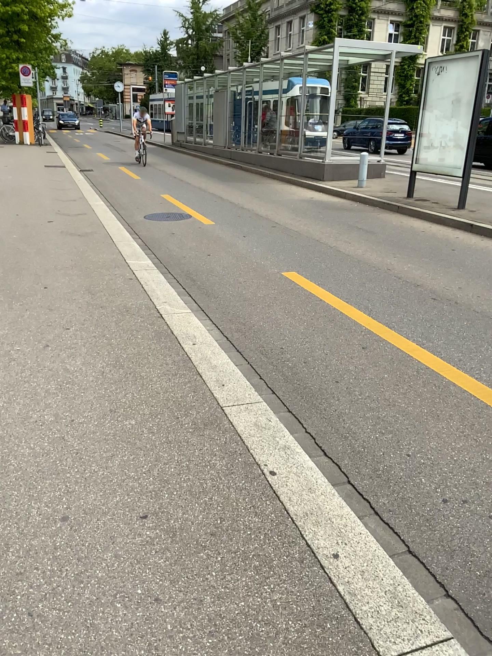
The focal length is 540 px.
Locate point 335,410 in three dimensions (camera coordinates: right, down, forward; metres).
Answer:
(0.49, 0.47, 3.03)

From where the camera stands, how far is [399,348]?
12.5 ft

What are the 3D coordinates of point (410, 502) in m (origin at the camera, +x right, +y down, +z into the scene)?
(0.69, 0.75, 2.31)

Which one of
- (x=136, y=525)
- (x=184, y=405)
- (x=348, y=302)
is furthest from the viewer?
(x=348, y=302)

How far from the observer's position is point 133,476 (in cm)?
222

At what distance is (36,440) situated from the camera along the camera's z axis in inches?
95.7

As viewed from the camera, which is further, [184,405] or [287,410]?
[287,410]

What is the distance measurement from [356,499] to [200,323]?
2.11 m

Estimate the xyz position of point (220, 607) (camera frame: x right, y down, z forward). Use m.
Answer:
(-0.08, 0.85, 1.65)

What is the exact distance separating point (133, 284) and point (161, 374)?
1822mm

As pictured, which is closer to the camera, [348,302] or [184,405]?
[184,405]

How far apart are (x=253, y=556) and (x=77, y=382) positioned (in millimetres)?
1547

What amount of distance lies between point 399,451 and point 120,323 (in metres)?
2.15

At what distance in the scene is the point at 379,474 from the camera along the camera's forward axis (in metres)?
2.49

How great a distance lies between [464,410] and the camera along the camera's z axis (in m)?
3.01

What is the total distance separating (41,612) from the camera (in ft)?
5.27

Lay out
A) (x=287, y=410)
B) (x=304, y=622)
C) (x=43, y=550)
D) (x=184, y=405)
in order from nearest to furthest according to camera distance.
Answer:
(x=304, y=622) < (x=43, y=550) < (x=184, y=405) < (x=287, y=410)

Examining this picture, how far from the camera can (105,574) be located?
1.75m

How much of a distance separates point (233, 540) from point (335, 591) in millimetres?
390

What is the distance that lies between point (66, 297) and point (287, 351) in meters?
1.84

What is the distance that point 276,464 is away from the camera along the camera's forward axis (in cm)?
238

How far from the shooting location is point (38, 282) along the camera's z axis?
182 inches

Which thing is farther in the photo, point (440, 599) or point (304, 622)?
point (440, 599)
